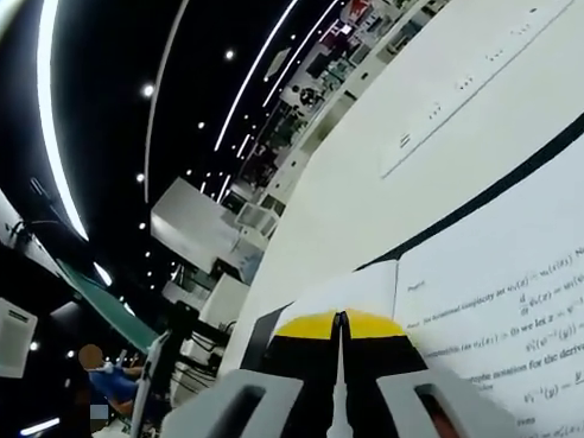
How far back from the lens is the point at (191, 258), in centimetres? Round it. Answer: 440 centimeters
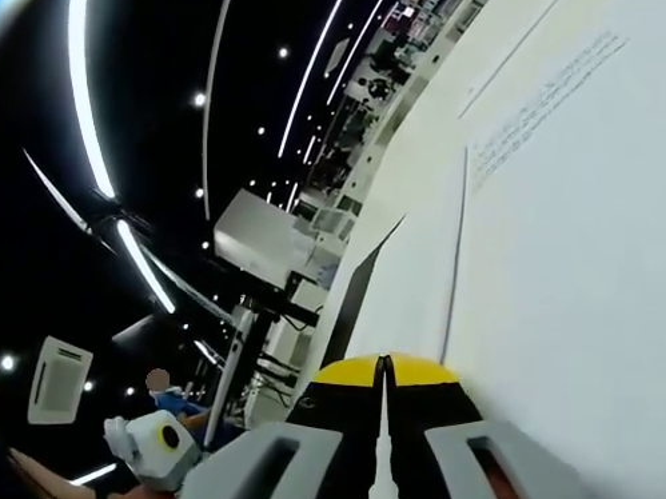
How far back from the lens is the point at (349, 383), in centimetres? Round it. Answer: 9 centimeters
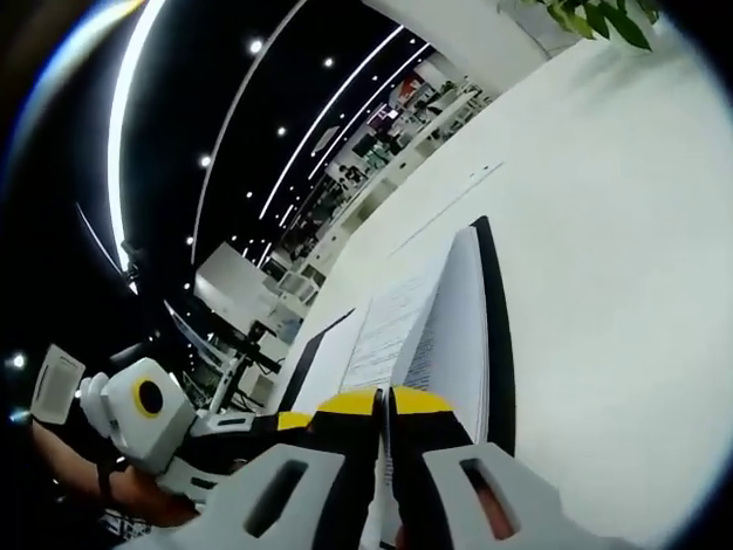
How far back from the lens is the point at (326, 211), in centimetres? Round it. Answer: 527 centimeters
